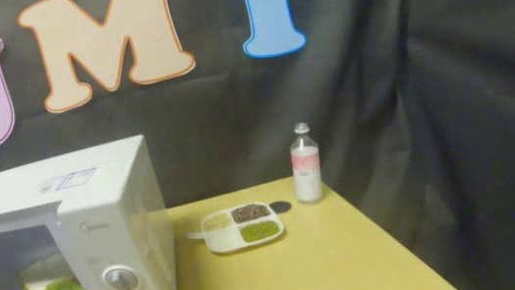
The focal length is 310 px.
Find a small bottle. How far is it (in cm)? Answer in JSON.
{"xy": [304, 149], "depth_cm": 62.7}
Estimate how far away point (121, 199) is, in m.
0.33
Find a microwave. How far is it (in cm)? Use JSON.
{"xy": [55, 230], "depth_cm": 33.2}
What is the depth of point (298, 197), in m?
0.69
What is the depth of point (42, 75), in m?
0.61
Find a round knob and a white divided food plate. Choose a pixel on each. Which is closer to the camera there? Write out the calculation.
Round knob: pixel (121, 277), depth ≈ 35.8 cm
White divided food plate: pixel (243, 225), depth ≈ 63.8 cm
Comparison: 35.8 < 63.8
Answer: round knob
